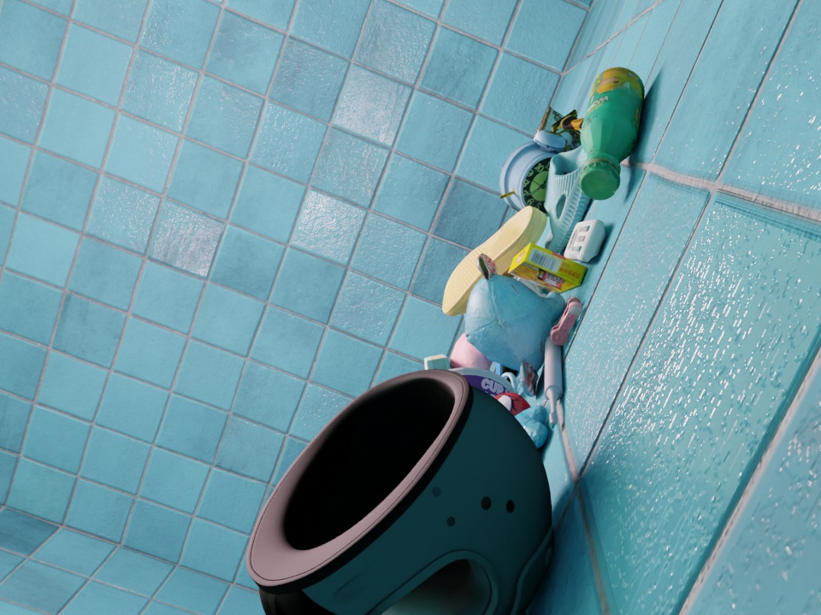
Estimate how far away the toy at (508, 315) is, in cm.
98.2
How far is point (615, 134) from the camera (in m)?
0.90
